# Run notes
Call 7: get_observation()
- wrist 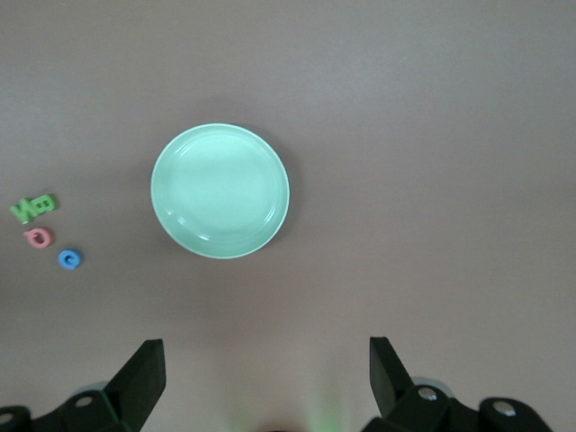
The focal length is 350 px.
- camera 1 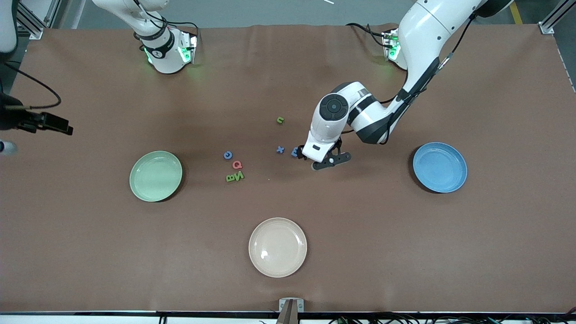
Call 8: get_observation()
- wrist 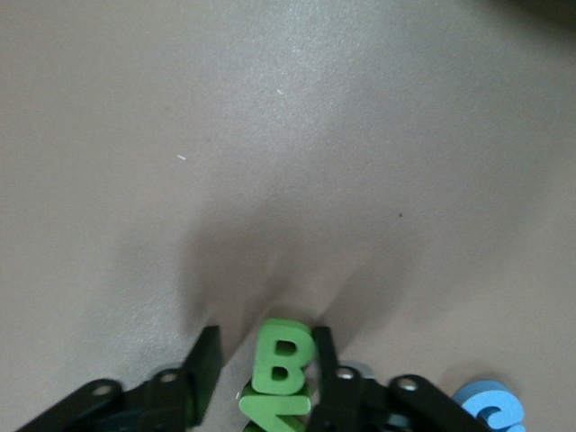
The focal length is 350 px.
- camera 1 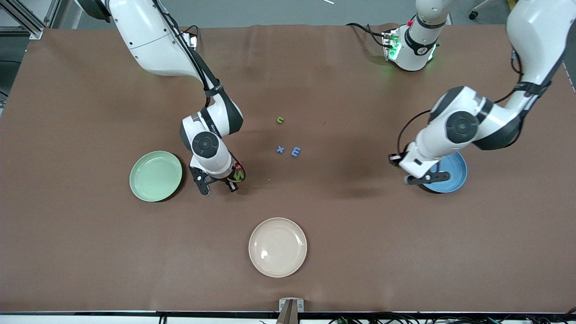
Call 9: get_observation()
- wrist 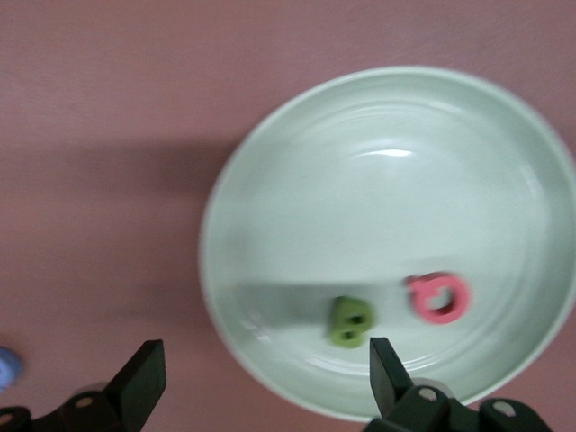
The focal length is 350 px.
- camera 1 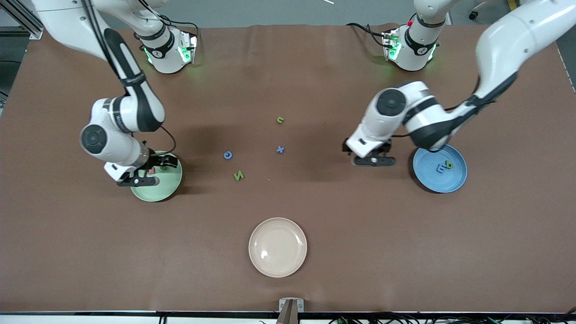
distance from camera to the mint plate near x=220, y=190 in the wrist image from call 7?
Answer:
about 52.1 centimeters
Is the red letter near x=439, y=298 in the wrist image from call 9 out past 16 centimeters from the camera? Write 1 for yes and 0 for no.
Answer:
1
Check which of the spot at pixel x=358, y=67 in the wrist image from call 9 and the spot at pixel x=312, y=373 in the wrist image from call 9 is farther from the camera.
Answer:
the spot at pixel x=312, y=373 in the wrist image from call 9
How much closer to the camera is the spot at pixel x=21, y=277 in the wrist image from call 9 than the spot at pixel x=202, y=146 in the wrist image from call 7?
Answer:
28.1 centimeters
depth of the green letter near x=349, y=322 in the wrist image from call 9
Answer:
about 20.9 centimeters
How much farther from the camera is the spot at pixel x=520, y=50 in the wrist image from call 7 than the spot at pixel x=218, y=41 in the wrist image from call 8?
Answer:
32.8 centimeters
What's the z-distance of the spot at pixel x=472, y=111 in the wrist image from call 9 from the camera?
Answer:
about 17.2 centimeters
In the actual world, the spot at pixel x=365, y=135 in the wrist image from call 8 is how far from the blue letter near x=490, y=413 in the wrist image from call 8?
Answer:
about 13.6 centimeters
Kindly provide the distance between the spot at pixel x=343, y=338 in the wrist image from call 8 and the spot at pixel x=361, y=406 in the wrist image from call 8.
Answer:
about 6.1 centimeters
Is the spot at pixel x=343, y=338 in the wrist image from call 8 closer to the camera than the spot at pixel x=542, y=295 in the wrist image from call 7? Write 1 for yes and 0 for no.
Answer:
1
